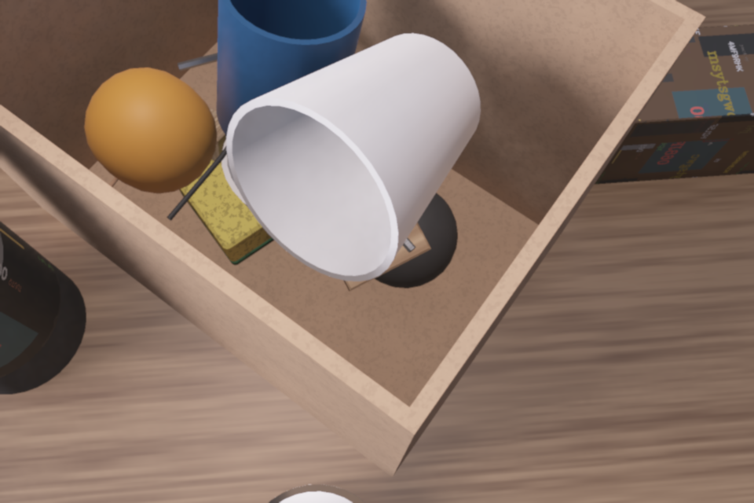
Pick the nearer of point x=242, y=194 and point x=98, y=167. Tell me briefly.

I'd say point x=242, y=194.

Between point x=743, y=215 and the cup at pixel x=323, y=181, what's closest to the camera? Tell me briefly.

The cup at pixel x=323, y=181 is nearer the lens.

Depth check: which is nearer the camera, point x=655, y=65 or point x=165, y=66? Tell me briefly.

Looks like point x=655, y=65.

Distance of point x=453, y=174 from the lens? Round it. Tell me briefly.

It's about 49 cm away.

